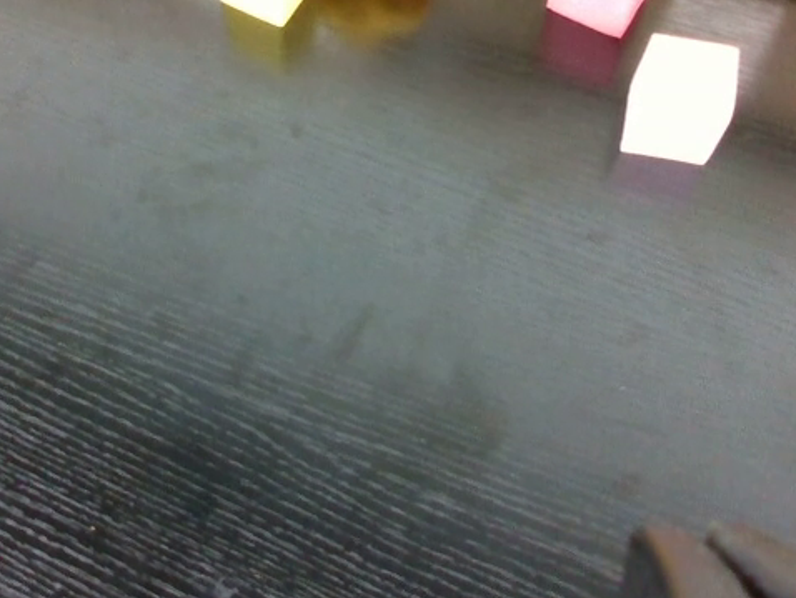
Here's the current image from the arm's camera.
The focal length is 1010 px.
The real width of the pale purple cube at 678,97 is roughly 4.4 centimeters.
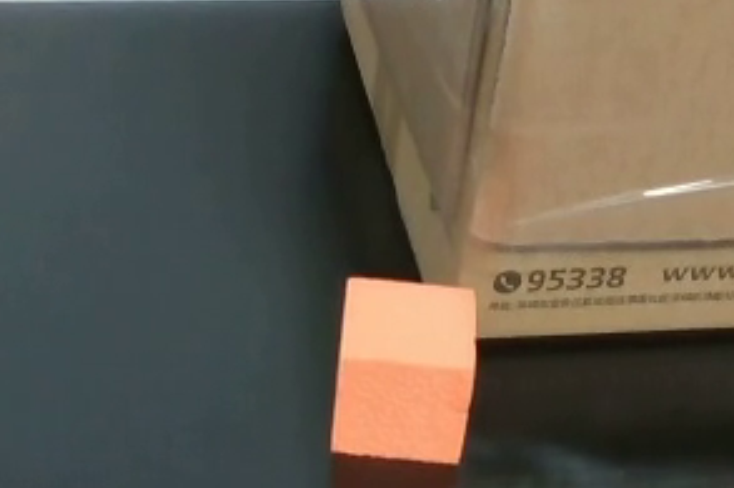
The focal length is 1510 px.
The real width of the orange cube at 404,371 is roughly 3.7 centimeters.
